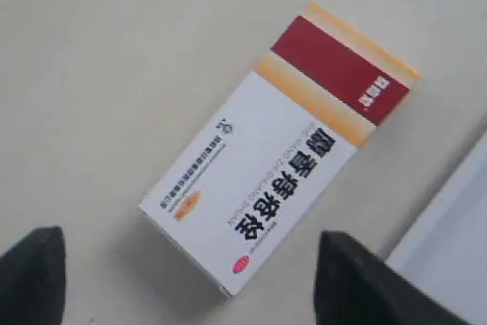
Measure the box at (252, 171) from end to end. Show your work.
Actual size: about 12.3 cm
Edge pixels: (184, 252), (366, 37)
Size in pixels = sqrt((366 - 184)^2 + (252 - 37)^2) = 282 px
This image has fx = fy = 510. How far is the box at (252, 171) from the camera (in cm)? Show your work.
Depth = focal length * actual size / size in pixels = 510 * 12.3 / 282 = 22.2 cm
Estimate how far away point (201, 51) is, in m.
0.281
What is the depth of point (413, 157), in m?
0.238
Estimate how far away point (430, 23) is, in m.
0.248
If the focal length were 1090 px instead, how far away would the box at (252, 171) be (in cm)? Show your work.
Depth = focal length * actual size / size in pixels = 1090 * 12.3 / 282 = 47.5 cm
